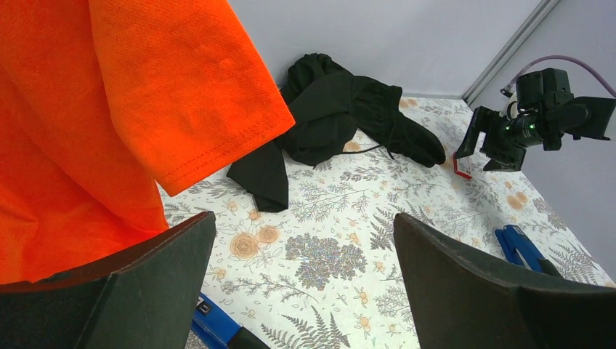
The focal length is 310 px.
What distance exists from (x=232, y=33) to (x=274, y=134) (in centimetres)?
6.1

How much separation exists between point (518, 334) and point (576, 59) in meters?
0.919

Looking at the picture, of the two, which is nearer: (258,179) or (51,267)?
(51,267)

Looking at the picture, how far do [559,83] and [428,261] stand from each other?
56.1cm

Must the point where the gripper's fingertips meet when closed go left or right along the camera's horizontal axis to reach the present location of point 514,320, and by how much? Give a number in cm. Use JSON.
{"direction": "right", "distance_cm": 4.4}

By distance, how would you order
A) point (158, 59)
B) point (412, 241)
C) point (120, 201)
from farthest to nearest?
1. point (120, 201)
2. point (158, 59)
3. point (412, 241)

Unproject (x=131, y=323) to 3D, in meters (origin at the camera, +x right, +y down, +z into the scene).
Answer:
(-0.045, 0.037, 0.079)

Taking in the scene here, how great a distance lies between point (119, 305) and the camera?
0.241ft

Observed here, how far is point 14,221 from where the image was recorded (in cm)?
32.4

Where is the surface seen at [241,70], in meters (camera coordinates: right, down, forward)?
(-0.038, -0.060, 0.175)

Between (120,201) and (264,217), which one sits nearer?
(120,201)

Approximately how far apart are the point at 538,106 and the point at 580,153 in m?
0.330

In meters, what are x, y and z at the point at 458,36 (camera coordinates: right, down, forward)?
(0.371, -0.351, 0.771)

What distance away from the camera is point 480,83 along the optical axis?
928 mm

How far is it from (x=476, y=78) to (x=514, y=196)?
1.315 feet

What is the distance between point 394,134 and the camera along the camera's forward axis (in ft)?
2.231

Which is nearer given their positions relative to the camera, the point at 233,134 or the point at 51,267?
the point at 233,134

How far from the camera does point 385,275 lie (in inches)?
19.11

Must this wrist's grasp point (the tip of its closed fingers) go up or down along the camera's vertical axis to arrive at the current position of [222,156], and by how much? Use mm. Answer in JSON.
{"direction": "up", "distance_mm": 32}

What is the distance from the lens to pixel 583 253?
660 millimetres

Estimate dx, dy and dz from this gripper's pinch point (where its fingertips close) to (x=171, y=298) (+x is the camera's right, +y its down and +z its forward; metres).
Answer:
(-0.043, 0.021, -0.048)

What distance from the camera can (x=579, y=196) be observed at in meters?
0.723

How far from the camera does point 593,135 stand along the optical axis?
43.9 cm

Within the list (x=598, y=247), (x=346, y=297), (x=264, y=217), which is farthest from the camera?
(x=598, y=247)

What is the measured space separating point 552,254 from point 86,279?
79.3cm

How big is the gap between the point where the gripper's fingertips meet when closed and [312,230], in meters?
0.353

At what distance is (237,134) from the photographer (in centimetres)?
19.3
